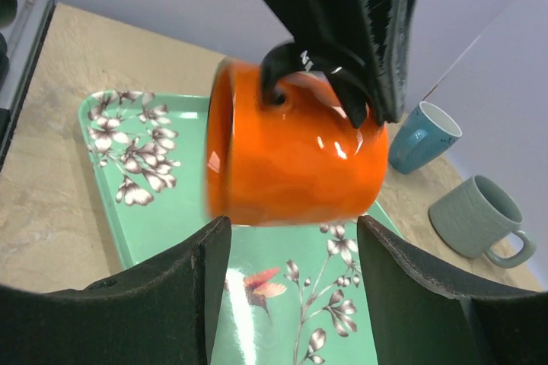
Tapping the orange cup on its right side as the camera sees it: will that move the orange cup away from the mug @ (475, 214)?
Yes

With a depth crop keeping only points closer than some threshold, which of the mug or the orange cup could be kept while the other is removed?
The orange cup

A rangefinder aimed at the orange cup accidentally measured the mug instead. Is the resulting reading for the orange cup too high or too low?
Too high

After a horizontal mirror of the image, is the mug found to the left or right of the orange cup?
Left

